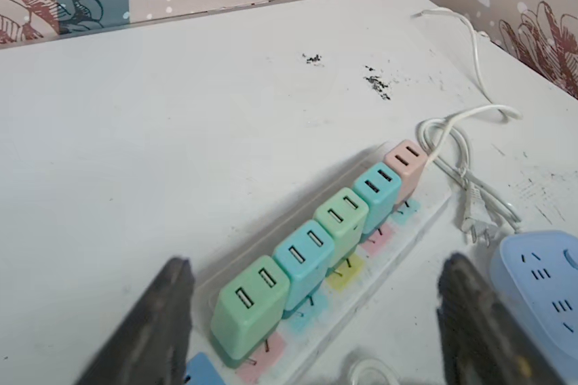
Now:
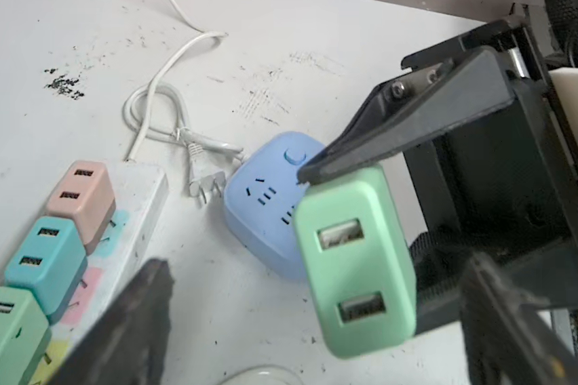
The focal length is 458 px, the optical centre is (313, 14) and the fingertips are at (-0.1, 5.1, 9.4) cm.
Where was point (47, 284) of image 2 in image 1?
[375, 210]
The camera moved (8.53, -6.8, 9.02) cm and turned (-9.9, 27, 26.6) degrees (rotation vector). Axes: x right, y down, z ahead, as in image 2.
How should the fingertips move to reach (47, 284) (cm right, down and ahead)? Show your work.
In image 1: (375, 210)
Lens distortion: small
Without the rotation = (375, 210) rotated by (9.9, -27, -26.6) degrees = (225, 128)
Disparity in x = 225 − 47 = 178 px
Pixels from centre = 225 − 313 = -88 px
Depth = (focal length × move right − pixels from centre × move ahead) / disparity = (458 × 8.53 − (-88) × 9.02) / 178 = (3906.74 − (-793.76)) / 178 = 4700.5 / 178 = 26.4 cm
Right of the camera ≈ -15.4 cm
Down from the camera ≈ 14.6 cm
Offset = (right, down, depth) − fingertips = (-15.4, 14.6, 26.4) − (-0.1, 5.1, 9.4) = (-15.3, 9.5, 17.0) cm
Would closing now pinch that exact spot? no
